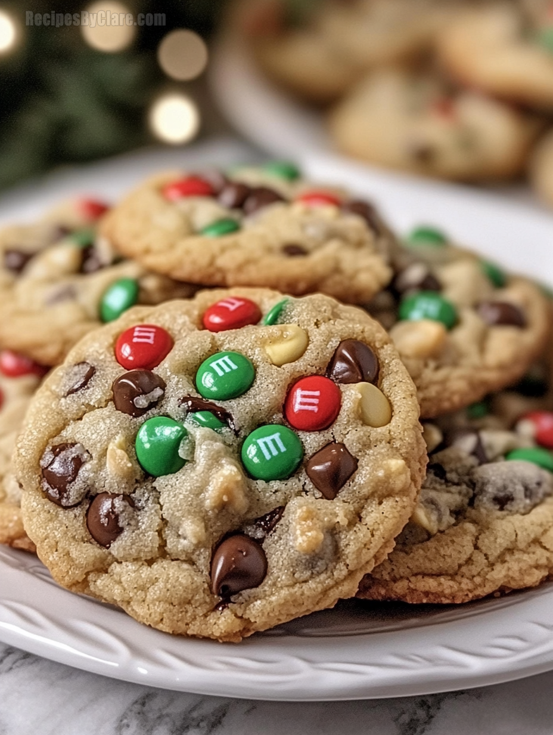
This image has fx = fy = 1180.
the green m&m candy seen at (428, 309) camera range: 29.7 cm
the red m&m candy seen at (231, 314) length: 1.3 cm
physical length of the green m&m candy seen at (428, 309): 1.4 cm
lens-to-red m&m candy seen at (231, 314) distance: 26.5 cm
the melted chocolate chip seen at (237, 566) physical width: 1.1 cm
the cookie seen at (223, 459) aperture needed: 8.4 cm
